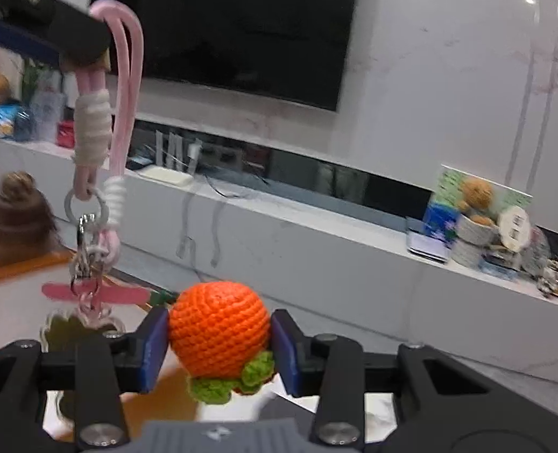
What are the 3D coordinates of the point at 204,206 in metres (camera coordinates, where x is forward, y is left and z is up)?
(1.454, 0.269, 0.074)

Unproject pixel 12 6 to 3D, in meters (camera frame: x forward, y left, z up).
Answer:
(0.093, 0.082, 0.071)

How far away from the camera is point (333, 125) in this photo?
1509 mm

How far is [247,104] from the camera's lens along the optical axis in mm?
1575

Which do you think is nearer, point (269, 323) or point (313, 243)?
point (269, 323)

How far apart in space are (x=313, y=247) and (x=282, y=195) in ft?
1.120

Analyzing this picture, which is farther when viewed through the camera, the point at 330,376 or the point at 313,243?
the point at 313,243

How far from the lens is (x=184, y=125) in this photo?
1.677m

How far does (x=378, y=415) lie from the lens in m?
0.445

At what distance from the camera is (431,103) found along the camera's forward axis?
4.519 ft

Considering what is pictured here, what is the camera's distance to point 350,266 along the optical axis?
136.1 centimetres

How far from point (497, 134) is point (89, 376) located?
62.00 inches

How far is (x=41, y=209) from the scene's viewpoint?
0.482 meters

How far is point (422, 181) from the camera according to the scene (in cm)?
147.0

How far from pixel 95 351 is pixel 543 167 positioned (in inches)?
64.82

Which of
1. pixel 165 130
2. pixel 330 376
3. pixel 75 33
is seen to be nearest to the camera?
pixel 330 376

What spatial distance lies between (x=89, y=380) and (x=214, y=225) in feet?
4.616

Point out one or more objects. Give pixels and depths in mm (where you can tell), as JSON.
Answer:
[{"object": "orange crocheted ball", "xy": [220, 334], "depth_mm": 118}, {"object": "wall TV", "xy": [228, 16], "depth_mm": 1384}, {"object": "pink keychain", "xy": [99, 162]}]
